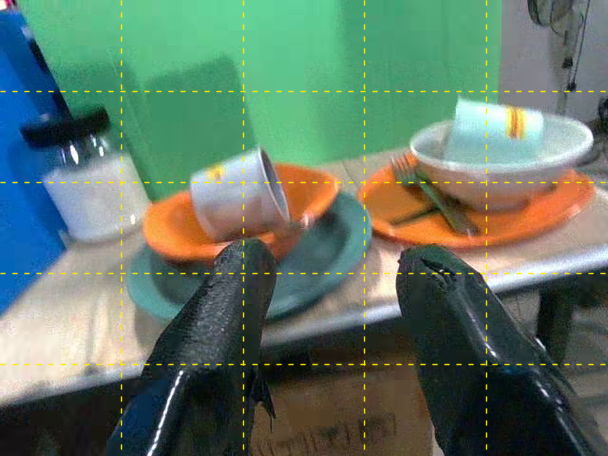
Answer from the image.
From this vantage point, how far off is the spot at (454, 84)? 55.9 centimeters
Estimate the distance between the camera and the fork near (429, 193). 40.7 centimeters
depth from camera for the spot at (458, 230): 35.2 centimeters
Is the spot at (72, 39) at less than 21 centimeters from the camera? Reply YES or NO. NO
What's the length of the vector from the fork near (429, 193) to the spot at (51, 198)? 46.4 centimeters
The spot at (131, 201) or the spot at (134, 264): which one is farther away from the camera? the spot at (131, 201)
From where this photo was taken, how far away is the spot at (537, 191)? 34.9 centimeters
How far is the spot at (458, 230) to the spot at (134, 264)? 30.5 centimeters
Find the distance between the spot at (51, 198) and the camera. 49.1 centimeters
